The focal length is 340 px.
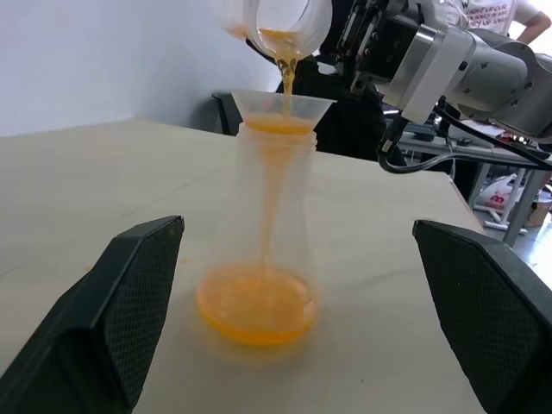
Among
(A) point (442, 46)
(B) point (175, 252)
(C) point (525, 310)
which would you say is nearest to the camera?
(C) point (525, 310)

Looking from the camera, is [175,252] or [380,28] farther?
[380,28]

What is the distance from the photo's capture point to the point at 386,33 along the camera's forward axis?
7.42 inches

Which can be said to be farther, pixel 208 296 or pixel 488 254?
pixel 208 296

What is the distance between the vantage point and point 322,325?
0.24 metres

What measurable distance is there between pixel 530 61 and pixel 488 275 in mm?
232

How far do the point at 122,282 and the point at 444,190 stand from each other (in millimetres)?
661

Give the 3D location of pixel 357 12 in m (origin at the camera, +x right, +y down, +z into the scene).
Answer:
(0.048, -0.115, 0.197)

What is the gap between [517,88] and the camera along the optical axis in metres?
0.23

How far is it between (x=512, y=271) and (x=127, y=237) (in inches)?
3.15

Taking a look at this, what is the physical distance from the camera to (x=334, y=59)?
0.22 m

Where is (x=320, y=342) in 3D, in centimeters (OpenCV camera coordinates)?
(2.9, 8.8, 22.3)

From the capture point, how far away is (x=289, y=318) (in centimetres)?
23.5

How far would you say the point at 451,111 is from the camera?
26.8cm

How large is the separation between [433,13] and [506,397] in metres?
0.20

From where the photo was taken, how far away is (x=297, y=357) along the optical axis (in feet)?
0.68

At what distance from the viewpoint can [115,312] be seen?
0.197ft
